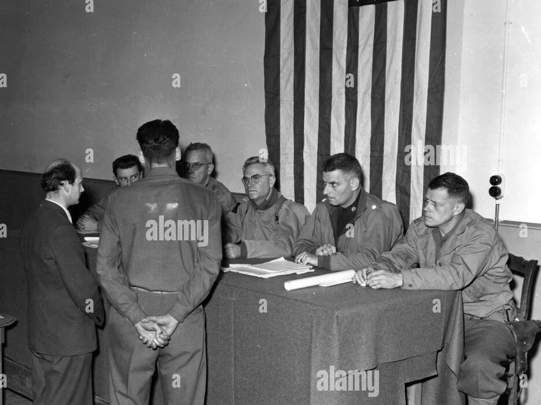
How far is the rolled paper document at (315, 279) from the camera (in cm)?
400.8
